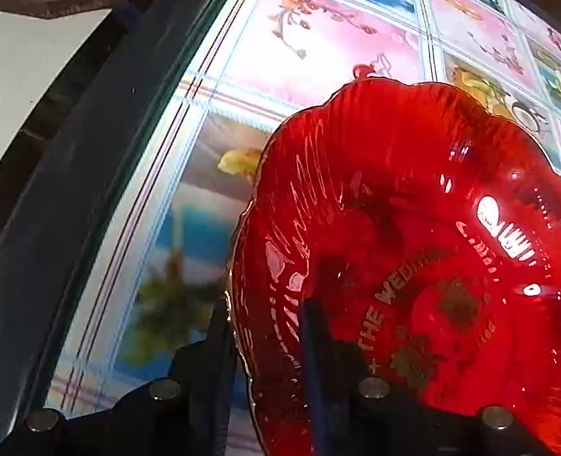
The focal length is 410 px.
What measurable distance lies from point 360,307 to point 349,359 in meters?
0.07

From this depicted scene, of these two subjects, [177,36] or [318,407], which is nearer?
[318,407]

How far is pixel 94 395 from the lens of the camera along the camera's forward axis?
12.2 centimetres

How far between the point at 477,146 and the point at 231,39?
0.496 feet

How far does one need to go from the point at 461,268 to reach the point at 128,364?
6.23 inches

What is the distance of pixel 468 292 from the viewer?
0.18 m

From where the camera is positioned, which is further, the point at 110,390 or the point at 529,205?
the point at 529,205

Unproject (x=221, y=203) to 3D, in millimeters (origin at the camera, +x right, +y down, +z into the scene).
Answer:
(-25, -10, 170)

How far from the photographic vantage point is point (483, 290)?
0.19 meters

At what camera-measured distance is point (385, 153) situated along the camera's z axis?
18.1cm

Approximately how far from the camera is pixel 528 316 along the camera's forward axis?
0.19 m

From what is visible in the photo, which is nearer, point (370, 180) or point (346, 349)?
point (346, 349)

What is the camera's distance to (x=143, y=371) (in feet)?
0.43

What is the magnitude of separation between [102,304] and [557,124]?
387 mm

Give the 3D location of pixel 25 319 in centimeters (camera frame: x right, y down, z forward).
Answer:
(-9.2, 3.5, 12.4)

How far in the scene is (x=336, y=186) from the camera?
0.17 metres

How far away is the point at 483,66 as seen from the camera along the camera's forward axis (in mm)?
299
